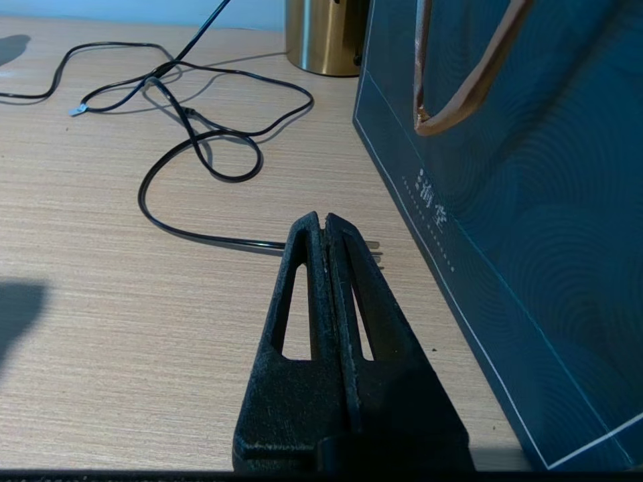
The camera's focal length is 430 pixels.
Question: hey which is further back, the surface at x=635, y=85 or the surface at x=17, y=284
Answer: surface at x=17, y=284

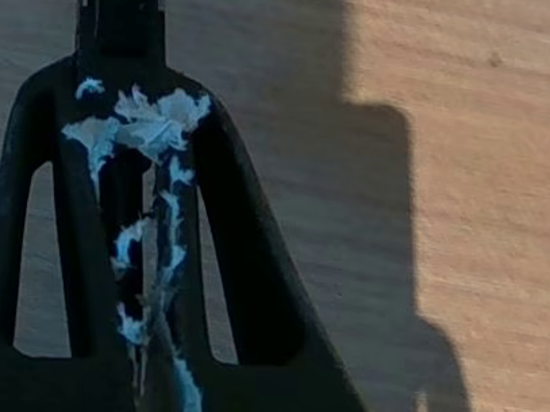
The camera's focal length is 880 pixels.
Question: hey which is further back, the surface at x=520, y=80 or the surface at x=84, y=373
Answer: surface at x=520, y=80

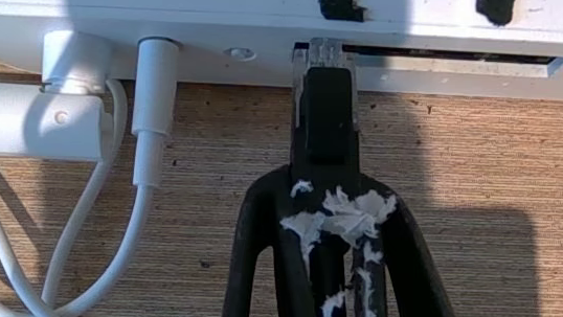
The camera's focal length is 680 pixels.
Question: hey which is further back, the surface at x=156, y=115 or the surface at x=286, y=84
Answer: surface at x=286, y=84

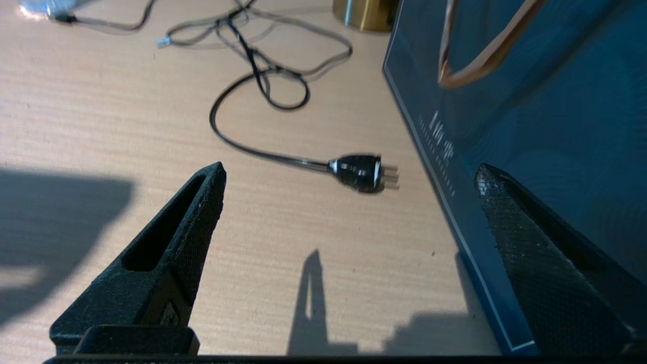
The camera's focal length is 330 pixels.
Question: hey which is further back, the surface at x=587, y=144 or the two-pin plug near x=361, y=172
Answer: two-pin plug near x=361, y=172

